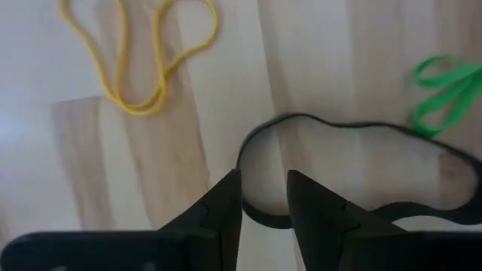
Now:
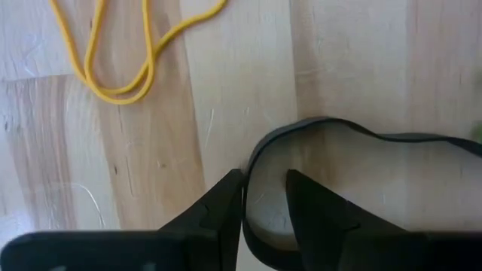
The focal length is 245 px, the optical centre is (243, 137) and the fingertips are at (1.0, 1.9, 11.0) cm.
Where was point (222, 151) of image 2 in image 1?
[219, 143]
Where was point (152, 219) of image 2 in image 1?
[170, 203]
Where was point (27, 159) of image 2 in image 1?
[72, 163]
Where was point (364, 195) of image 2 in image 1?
[330, 172]
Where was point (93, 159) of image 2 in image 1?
[122, 159]
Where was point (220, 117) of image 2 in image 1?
[217, 119]
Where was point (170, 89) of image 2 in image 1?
[178, 102]
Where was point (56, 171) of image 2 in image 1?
[95, 171]
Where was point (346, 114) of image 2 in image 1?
[310, 109]
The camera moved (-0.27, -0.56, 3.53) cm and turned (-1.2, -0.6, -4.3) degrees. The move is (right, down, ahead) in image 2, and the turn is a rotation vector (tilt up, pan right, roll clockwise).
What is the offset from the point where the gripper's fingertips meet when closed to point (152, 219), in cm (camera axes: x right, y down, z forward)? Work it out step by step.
Match in image 1: (170, 203)
Lens distortion: small
With the camera's turn undone = (170, 203) rotated by (1.2, 0.6, 4.3) degrees = (169, 192)
Shift in y = 192 − 219 = -27 px
Pixels from centre = 192 − 137 = 55 px
Depth = (focal length × move down − pixels from centre × move ahead) / shift = (245 × (-0.56) − 55 × 3.53) / (-27) = (-137.2 − 194.15) / (-27) = -331.35 / (-27) = 12.3 cm
Right of the camera = (x − centre x) × depth / focal length = (152 − 243) × 12.3 / 245 = -4.6 cm
Down from the camera = (y − centre y) × depth / focal length = (219 − 137) × 12.3 / 245 = 4.1 cm
From the fingertips = (right, down, depth) − fingertips = (-4.6, 4.1, 12.3) − (1.0, 1.9, 11.0) = (-5.6, 2.2, 1.3) cm
Would the fingertips close on that exact spot? no
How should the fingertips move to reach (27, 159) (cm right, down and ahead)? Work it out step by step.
Match in image 1: (72, 163)
Lens distortion: small
With the camera's turn undone = (72, 163) rotated by (1.2, 0.6, 4.3) degrees = (75, 145)
Shift in x = 75 − 27 = 48 px
Pixels from centre = 75 − 243 = -168 px
Depth = (focal length × move right − pixels from centre × move ahead) / shift = (245 × (-0.27) − (-168) × 3.53) / 48 = (-66.15 − (-593.04)) / 48 = 526.89 / 48 = 11.0 cm
Right of the camera = (x − centre x) × depth / focal length = (27 − 243) × 11.0 / 245 = -9.7 cm
Down from the camera = (y − centre y) × depth / focal length = (159 − 137) × 11.0 / 245 = 1.0 cm
From the fingertips = (right, down, depth) − fingertips = (-9.7, 1.0, 11.0) − (1.0, 1.9, 11.0) = (-10.7, -0.9, 0.0) cm
Would the fingertips close on that exact spot? no
